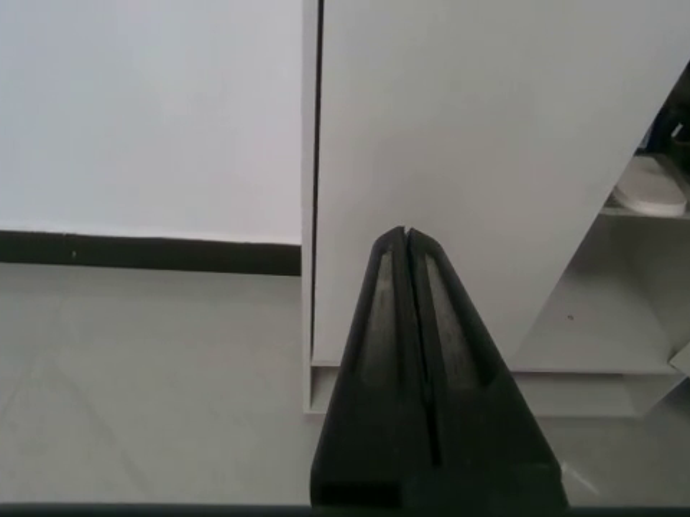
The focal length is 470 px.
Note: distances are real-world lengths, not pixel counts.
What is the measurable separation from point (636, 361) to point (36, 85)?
30.22 inches

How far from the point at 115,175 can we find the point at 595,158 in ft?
1.826

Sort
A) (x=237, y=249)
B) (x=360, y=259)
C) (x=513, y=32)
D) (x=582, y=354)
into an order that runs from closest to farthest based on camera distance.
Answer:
1. (x=513, y=32)
2. (x=360, y=259)
3. (x=582, y=354)
4. (x=237, y=249)

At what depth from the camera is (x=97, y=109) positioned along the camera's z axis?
1.818ft

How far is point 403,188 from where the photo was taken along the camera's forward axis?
13.33 inches

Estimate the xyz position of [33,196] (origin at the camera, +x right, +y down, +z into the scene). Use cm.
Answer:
(-41.4, -8.3, 63.1)

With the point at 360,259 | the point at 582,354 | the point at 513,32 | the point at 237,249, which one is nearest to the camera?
the point at 513,32

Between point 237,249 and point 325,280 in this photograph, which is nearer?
point 325,280

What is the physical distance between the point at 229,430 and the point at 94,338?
0.754 ft

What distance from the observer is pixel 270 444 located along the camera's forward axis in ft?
1.870

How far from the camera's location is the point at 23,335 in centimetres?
63.2

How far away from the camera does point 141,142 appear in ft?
1.906

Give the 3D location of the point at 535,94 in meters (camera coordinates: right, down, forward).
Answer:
(0.120, -0.105, 0.288)

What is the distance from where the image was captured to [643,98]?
0.949 feet

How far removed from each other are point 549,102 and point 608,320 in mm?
388

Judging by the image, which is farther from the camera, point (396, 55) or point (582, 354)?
point (582, 354)

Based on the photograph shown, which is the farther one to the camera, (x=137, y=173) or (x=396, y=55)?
(x=137, y=173)

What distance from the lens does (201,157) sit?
594 mm

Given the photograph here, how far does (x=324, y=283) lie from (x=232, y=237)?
12.15 inches

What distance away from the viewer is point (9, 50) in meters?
0.512

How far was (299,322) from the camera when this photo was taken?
674 mm

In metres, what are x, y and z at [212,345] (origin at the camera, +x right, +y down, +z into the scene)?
(-0.183, 0.119, 0.644)

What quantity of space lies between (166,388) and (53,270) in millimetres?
262
